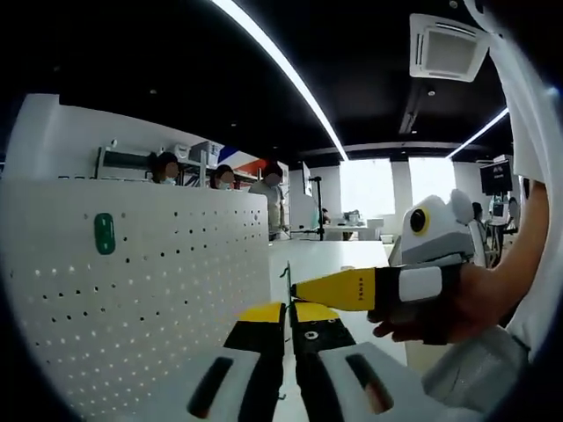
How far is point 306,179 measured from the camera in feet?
6.688

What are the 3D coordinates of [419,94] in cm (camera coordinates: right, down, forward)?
(233.5, -208.8, 206.3)

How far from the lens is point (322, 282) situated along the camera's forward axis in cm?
10.3

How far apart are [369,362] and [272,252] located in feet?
4.869

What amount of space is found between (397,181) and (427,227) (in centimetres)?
576.2

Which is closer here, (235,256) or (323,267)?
(235,256)

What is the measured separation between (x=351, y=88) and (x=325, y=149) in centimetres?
254.4

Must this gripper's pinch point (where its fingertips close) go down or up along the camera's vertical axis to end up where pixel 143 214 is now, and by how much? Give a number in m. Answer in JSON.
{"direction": "up", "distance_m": 0.050}

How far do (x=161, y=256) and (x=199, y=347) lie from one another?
0.558ft

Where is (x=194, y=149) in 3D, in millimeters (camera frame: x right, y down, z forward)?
(-1413, -1040, 2566)

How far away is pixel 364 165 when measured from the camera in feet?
16.924

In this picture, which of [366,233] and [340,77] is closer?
[340,77]

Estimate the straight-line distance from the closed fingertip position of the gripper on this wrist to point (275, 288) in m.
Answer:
0.697

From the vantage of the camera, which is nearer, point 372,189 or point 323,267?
point 323,267

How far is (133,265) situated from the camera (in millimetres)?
157

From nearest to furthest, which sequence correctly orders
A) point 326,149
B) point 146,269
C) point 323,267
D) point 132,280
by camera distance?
point 132,280 → point 146,269 → point 323,267 → point 326,149

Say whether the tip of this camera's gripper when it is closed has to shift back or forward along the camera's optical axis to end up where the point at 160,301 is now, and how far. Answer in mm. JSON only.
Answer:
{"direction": "forward", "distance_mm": 60}

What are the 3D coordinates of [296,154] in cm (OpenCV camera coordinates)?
(36.7, -179.0, 529.1)

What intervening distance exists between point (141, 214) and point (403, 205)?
5836mm

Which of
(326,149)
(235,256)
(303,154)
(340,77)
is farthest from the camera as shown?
(303,154)

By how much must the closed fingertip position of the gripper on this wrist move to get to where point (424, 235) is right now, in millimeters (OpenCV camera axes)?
(132, -32, 12)

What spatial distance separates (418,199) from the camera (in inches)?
176.94

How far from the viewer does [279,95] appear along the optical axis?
2566 millimetres

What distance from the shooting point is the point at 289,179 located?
568.9 cm

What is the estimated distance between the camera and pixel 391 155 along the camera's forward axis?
4.752 meters

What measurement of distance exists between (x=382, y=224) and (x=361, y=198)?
2349 mm

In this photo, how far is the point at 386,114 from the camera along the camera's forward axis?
3.037m
